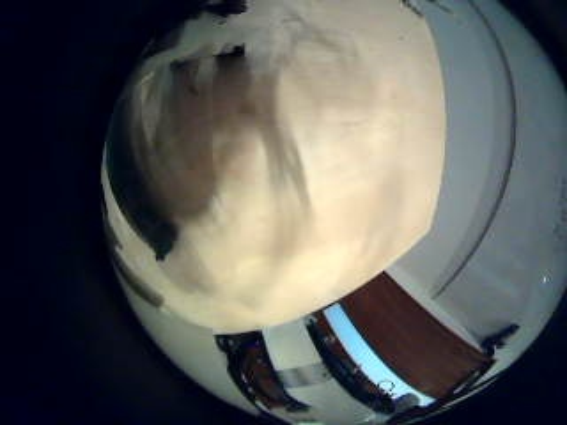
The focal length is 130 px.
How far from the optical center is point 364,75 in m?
0.079

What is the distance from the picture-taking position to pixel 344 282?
0.511 ft

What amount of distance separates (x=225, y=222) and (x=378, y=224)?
0.140 meters

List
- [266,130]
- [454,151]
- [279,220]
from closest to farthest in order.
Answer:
[266,130] < [279,220] < [454,151]

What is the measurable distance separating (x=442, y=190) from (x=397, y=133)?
0.701m

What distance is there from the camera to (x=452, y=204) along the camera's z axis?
1.865 feet

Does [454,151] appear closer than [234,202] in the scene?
No

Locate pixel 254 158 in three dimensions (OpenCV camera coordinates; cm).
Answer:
(-4.9, -1.6, 6.6)

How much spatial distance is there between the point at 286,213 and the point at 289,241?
0.026 metres

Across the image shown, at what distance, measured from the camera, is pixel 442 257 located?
704 mm

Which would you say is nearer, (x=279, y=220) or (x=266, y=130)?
(x=266, y=130)

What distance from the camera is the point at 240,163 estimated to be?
63 mm

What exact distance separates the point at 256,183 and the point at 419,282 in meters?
1.542

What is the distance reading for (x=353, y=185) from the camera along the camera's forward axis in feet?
0.351

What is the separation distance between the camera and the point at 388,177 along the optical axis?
0.125m

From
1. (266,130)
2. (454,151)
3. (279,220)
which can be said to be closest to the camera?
(266,130)

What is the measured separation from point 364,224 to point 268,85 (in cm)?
13.5

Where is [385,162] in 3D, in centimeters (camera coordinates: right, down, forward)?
(4.1, -2.3, 11.6)

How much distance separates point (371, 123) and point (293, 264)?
0.447ft

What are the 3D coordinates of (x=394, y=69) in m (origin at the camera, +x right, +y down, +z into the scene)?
(0.048, -0.105, 0.088)

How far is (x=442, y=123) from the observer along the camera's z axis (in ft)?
0.497

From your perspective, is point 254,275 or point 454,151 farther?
point 454,151

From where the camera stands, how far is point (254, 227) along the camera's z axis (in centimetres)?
7.8
